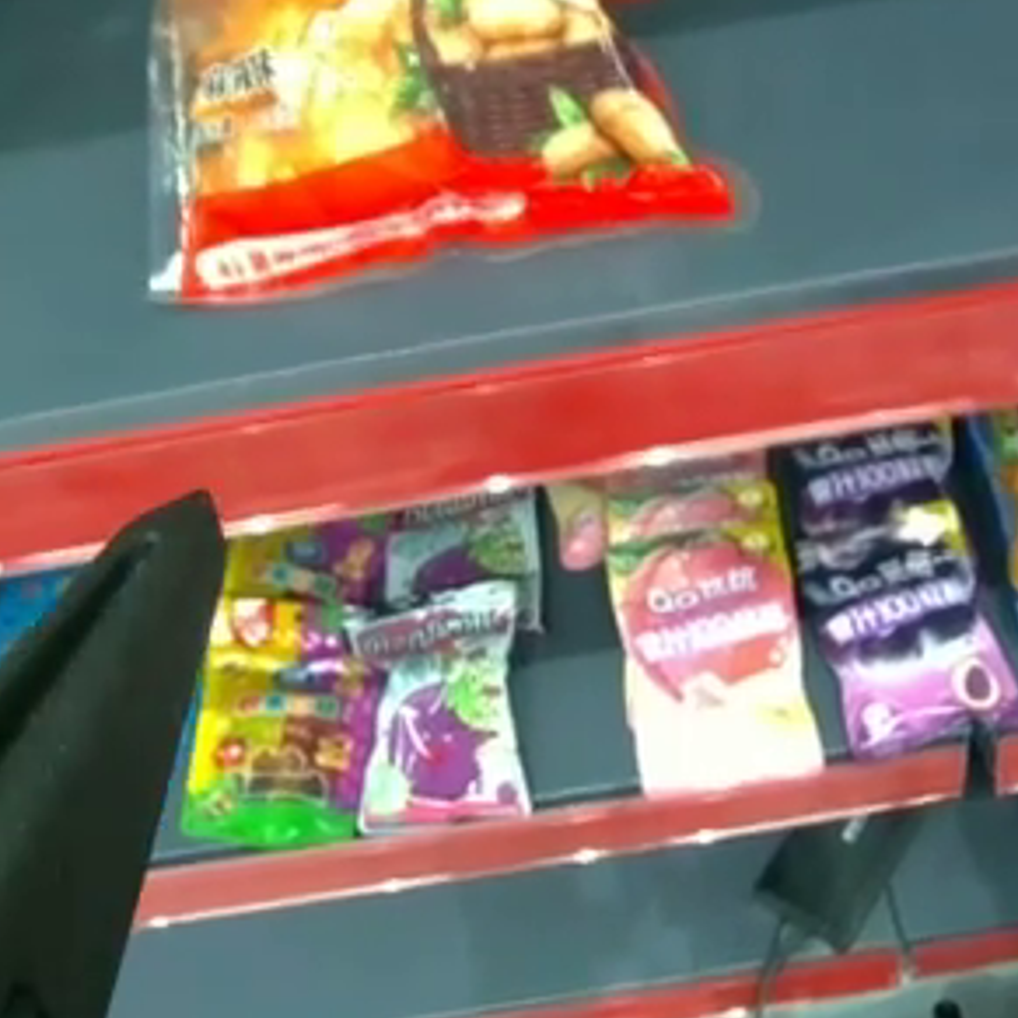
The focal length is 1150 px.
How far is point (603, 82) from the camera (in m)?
0.34
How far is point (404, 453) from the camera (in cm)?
35.5
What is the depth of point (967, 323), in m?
0.35
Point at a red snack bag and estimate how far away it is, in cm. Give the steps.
Position in the image: (414, 99)
Endpoints: (166, 122), (669, 122)
Size in pixels = 669 − 166 = 503 px
True size ≈ 15.8 cm
Depth = focal length × true size / size in pixels = 1150 × 15.8 / 503 = 36.1 cm
